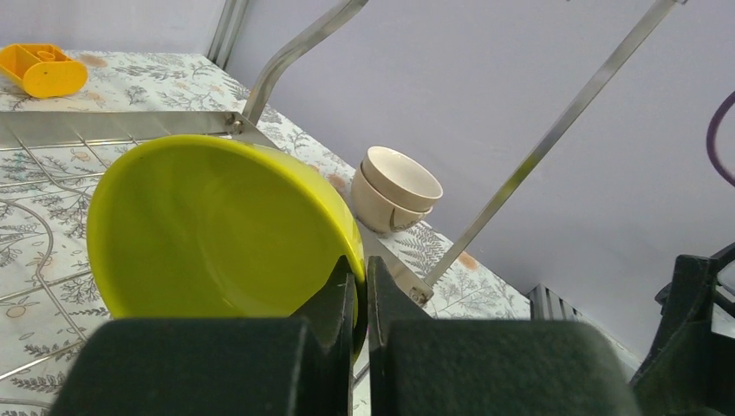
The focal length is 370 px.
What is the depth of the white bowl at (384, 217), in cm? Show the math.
Real size ≈ 9.1 cm
Edges: (351, 190), (412, 225)
Size in pixels = √((412 − 351)² + (225 − 190)²) = 70 px
Distance = focal length × real size / size in pixels = 370 × 9.1 / 70 = 48.1 cm
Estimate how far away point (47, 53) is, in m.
0.369
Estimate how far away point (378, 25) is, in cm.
59.7
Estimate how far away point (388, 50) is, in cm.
60.6
